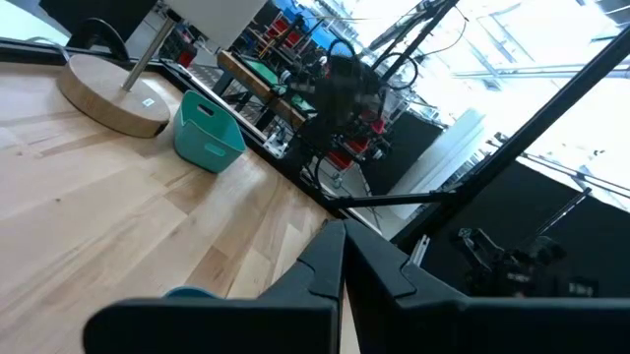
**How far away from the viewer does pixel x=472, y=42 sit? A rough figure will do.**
421 cm.

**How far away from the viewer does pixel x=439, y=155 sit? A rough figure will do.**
404 cm.

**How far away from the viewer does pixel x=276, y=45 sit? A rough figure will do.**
317 cm.

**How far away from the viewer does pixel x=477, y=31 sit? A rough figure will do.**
415 cm.

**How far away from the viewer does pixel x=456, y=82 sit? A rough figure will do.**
454 cm.

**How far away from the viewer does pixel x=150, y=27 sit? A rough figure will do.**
275 cm.

